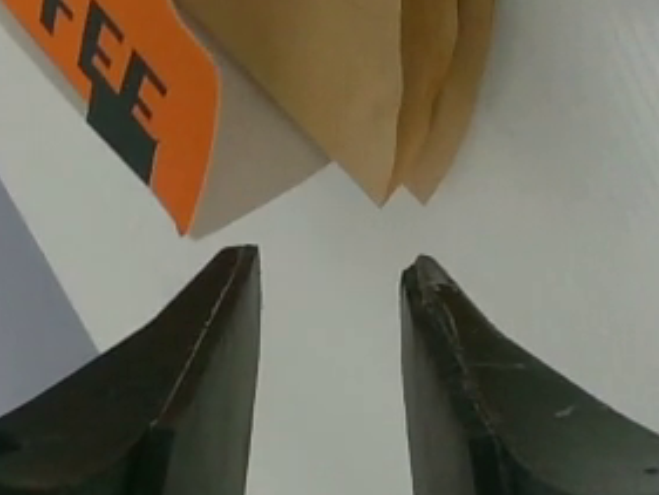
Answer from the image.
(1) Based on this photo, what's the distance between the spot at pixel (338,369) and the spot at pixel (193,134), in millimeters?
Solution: About 127 millimeters
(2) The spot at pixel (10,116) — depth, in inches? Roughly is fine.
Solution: About 14 inches
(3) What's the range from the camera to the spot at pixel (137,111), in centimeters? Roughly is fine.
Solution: About 20 centimeters
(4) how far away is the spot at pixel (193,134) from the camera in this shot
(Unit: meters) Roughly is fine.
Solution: About 0.19 meters
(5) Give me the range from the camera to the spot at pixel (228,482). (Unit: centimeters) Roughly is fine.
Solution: About 11 centimeters
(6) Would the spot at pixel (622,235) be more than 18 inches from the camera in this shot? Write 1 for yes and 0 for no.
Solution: 0
